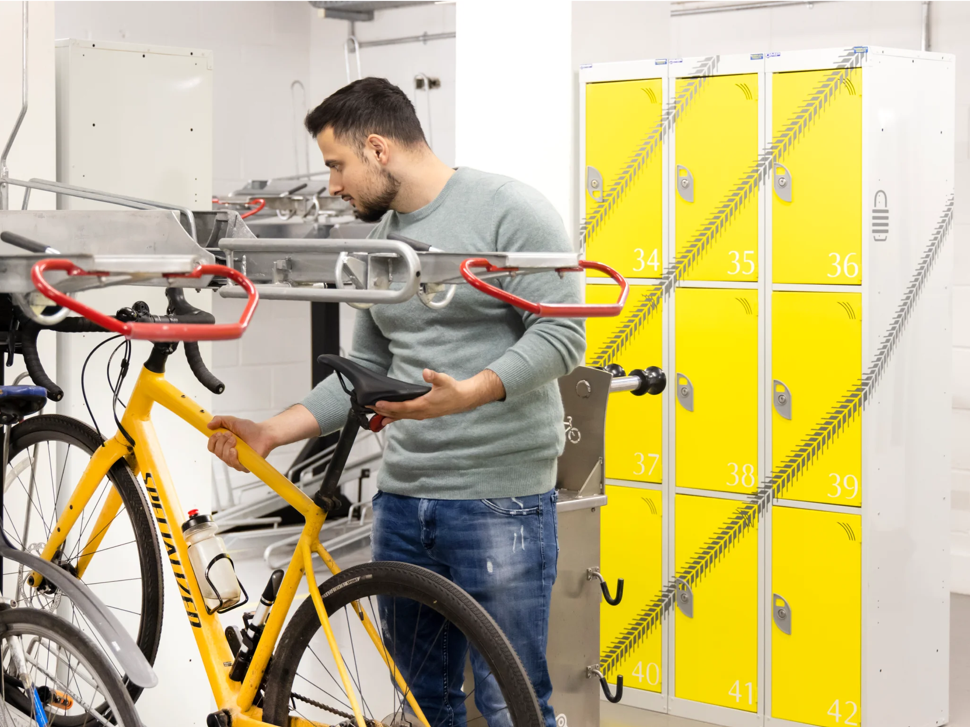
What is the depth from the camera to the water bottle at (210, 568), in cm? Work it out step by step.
Opposite edges: (189, 512), (230, 609)
True size across the line of sight ≈ 18.0 cm
Apparent size = √((230 − 189)² + (609 − 512)²) = 105 px
Focal length ≈ 1310 px
Depth = focal length × true size / apparent size = 1310 × 18.0 / 105 = 224.6 cm
